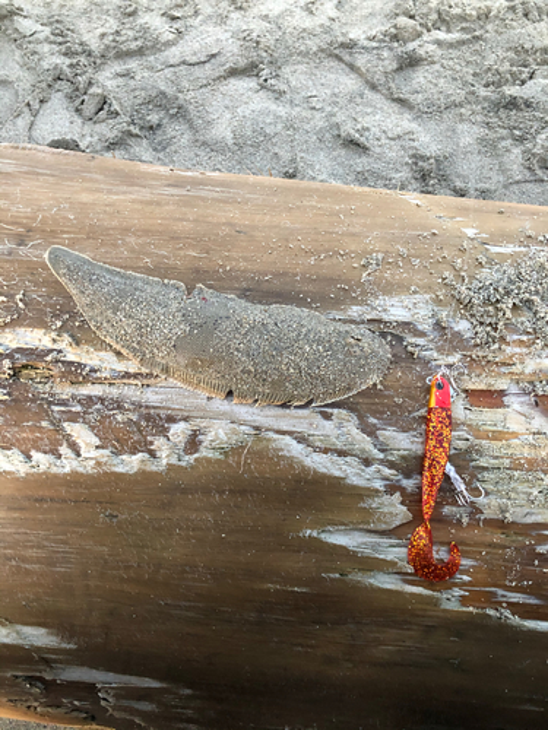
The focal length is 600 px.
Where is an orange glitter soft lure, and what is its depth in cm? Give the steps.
Location: (433, 486)
Opposite edges: (428, 580), (440, 375)
Apparent size = sqrt((440 - 428)**2 + (580 - 375)**2) = 205 px
True size ~ 10.5 cm
Depth = focal length * true size / apparent size = 600 * 10.5 / 205 = 30.7 cm
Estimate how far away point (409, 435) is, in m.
0.311
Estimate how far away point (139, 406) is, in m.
0.311
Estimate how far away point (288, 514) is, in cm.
31.3
